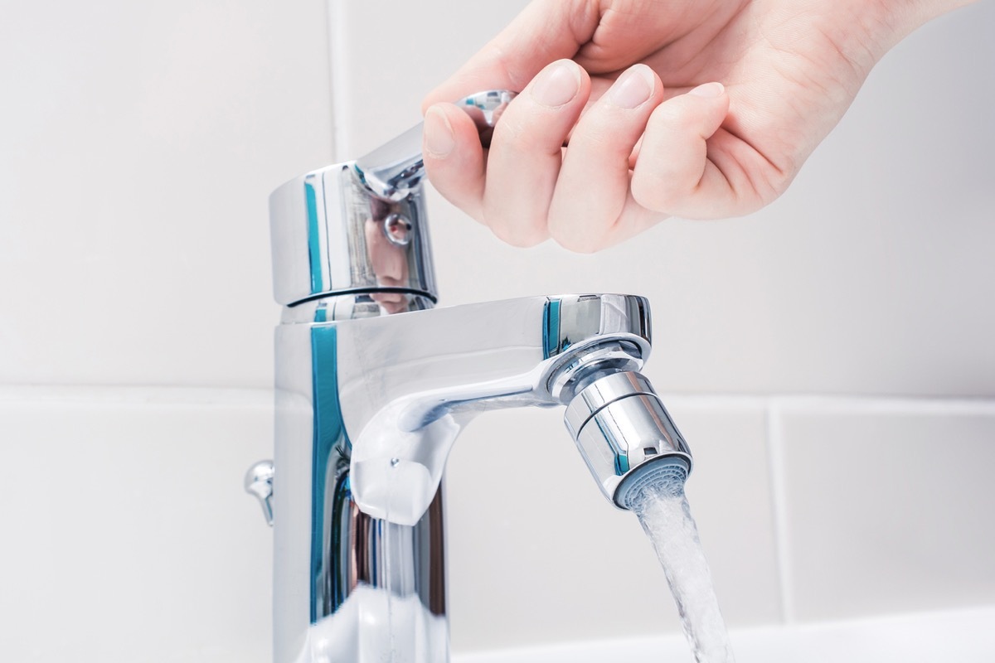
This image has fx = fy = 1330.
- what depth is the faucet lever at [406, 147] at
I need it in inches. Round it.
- roughly 15 inches
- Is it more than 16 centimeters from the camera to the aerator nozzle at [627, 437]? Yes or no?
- yes
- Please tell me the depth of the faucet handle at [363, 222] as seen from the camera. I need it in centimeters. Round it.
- roughly 38 centimeters
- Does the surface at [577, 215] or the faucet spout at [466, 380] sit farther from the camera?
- the surface at [577, 215]
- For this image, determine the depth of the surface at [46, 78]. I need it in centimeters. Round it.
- roughly 45 centimeters
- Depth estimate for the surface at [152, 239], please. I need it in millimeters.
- roughly 461 millimeters
